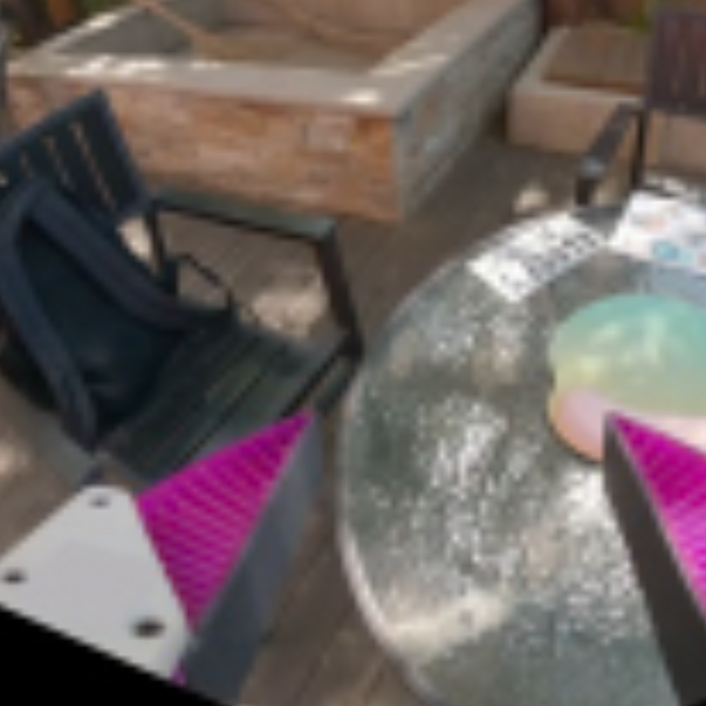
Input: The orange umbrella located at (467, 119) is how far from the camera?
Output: I can't find the orange umbrella in this picture.
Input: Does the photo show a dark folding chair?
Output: Yes
